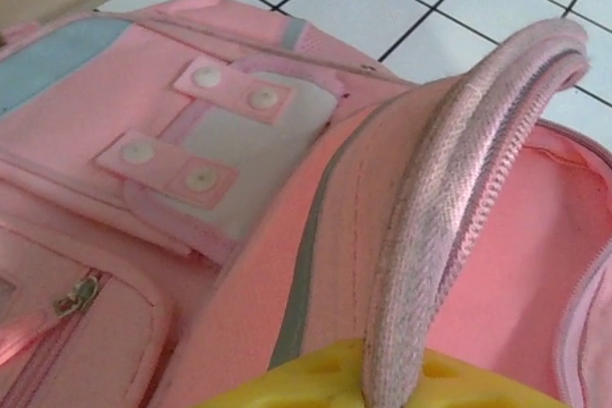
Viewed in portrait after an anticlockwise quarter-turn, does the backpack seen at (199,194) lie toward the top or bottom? bottom
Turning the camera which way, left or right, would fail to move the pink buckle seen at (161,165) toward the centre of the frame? right
